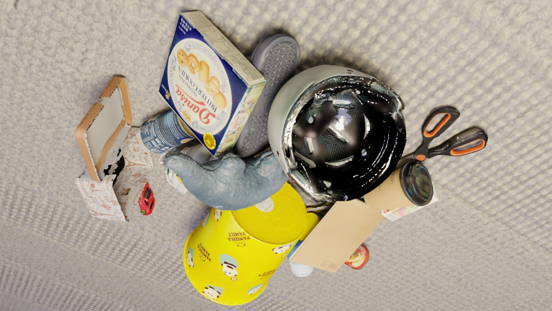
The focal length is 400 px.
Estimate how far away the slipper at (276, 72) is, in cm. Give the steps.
Edges: (281, 33), (247, 157)
True size across the view ~ 23.5 cm
Size in pixels = sqrt((281 - 247)**2 + (157 - 33)**2) = 129 px
Distance = focal length * true size / size in pixels = 400 * 23.5 / 129 = 72.9 cm
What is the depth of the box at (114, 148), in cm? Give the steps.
Edges: (115, 75), (115, 220)
True size across the view ~ 29.4 cm
Size in pixels = 220 - 75 = 145 px
Distance = focal length * true size / size in pixels = 400 * 29.4 / 145 = 81.1 cm
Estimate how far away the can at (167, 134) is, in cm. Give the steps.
Edges: (143, 143), (185, 124)
True size across the view ~ 9.4 cm
Size in pixels = sqrt((185 - 143)**2 + (143 - 124)**2) = 46 px
Distance = focal length * true size / size in pixels = 400 * 9.4 / 46 = 81.7 cm
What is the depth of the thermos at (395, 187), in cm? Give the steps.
Edges: (363, 196), (433, 188)
True size across the view ~ 14.7 cm
Size in pixels = sqrt((433 - 363)**2 + (196 - 188)**2) = 70 px
Distance = focal length * true size / size in pixels = 400 * 14.7 / 70 = 84.0 cm
